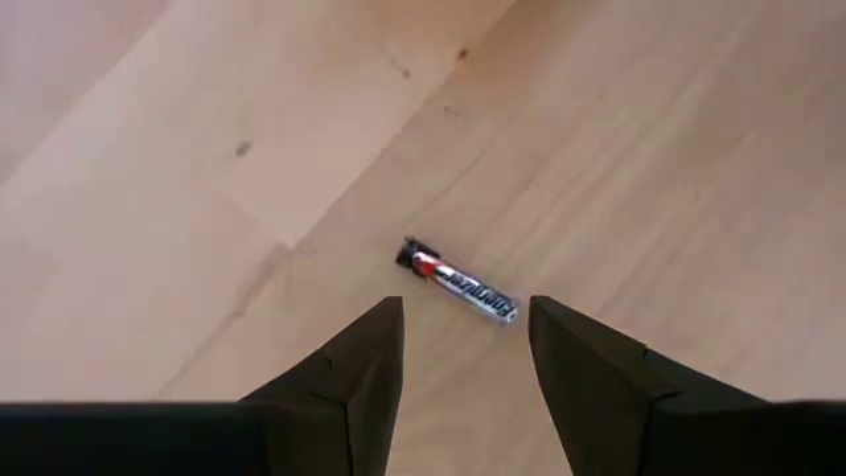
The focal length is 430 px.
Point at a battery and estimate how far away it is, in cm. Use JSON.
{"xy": [418, 258], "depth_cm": 14.4}
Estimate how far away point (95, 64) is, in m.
0.147
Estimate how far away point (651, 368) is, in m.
0.068
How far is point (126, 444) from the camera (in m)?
0.035
